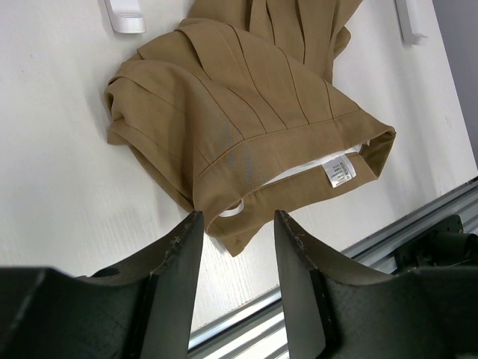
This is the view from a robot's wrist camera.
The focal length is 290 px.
- the small white label L/R: right
- the small white label depth from viewpoint (cm): 34.0
